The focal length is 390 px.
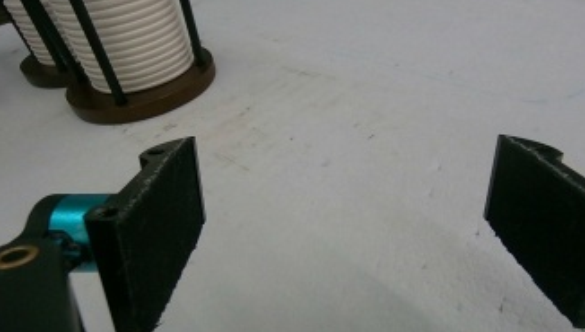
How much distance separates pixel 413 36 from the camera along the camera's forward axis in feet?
1.009

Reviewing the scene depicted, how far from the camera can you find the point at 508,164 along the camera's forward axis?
98 millimetres

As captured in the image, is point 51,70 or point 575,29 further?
point 51,70

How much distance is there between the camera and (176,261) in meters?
0.090

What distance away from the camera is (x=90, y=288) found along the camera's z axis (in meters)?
0.161

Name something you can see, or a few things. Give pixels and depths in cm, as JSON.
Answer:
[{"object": "holders", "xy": [126, 20], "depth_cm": 24.7}]

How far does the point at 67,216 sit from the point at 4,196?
184 mm

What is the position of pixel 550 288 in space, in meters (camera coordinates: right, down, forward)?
(0.057, 0.027, 0.082)

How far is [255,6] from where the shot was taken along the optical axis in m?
0.429

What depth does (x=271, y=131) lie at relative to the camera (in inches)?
9.08

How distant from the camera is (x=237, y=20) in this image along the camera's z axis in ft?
1.305

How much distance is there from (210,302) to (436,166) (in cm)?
12.0

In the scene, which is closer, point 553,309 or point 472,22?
point 553,309

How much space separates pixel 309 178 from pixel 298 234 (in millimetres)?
36

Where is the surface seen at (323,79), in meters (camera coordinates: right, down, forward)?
(0.022, -0.059, 0.272)

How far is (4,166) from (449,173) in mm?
258

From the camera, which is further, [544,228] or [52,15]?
[52,15]

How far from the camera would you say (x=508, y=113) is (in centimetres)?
21.0
